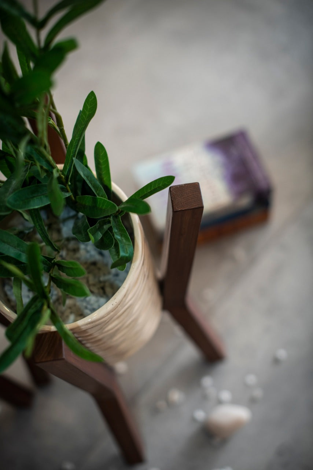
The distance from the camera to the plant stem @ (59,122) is 54.3 cm.
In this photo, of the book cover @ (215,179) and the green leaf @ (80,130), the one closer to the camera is the green leaf.
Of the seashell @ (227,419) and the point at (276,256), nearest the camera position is the seashell @ (227,419).
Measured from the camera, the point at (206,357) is 91.7 cm away.
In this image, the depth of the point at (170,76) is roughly 117.7 cm.
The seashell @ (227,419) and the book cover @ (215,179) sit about 35.8 cm from each other.
